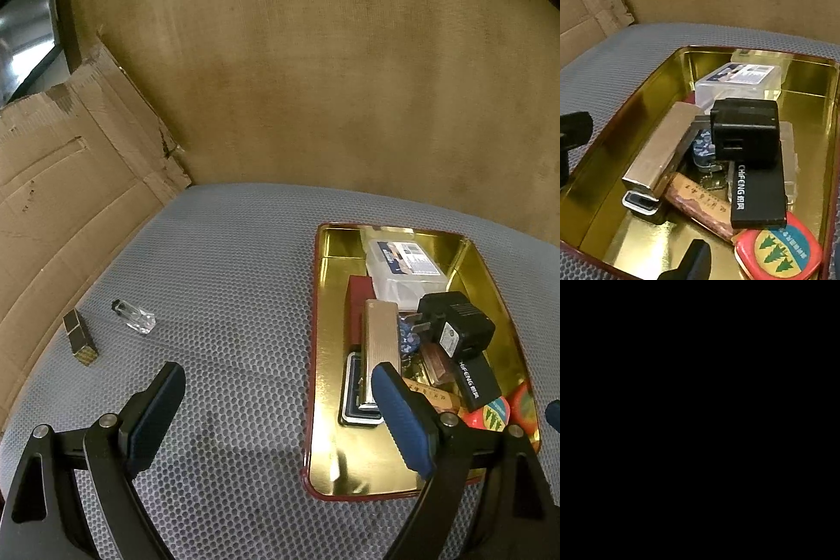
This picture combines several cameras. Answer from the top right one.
Seen from the camera, the red badge at (x=779, y=254) lies at a depth of 0.148m.
Between the wooden stick at (x=698, y=204) and the red badge at (x=779, y=254), the distance is 0.066m.
The image puts the black bar at (x=758, y=194) at a depth of 0.166m.
